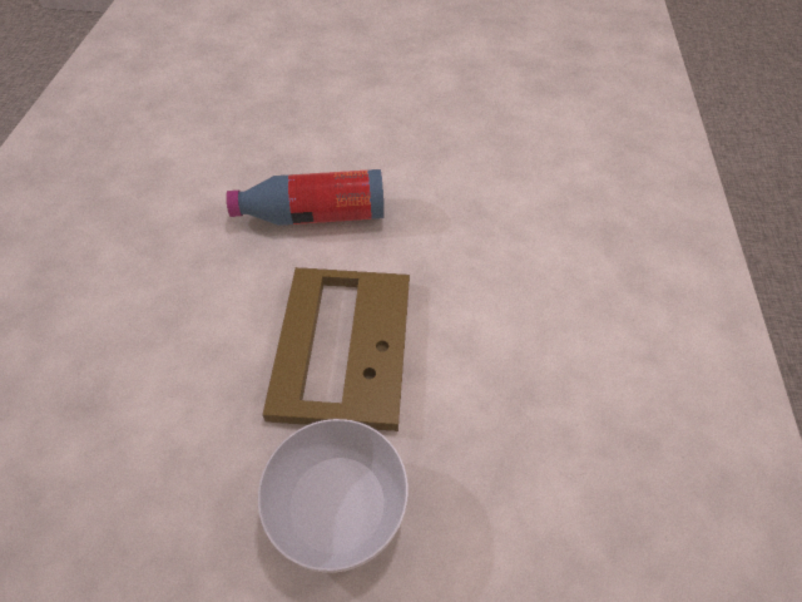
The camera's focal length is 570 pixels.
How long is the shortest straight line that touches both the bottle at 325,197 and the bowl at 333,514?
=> 10.2 inches
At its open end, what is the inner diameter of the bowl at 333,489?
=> 4.5 inches
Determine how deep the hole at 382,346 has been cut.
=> 0.3 inches
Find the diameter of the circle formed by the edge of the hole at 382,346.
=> 0.5 inches
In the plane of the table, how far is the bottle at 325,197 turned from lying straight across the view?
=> 6°
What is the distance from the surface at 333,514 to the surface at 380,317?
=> 7.7 inches
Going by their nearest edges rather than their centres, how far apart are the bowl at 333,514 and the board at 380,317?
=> 0.8 inches
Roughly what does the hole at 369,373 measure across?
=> 0.5 inches
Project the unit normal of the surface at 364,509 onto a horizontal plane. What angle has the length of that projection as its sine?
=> 0°
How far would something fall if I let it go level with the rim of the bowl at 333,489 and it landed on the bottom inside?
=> 1.6 inches
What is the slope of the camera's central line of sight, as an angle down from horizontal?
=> 55°
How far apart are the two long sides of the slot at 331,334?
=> 1.6 inches
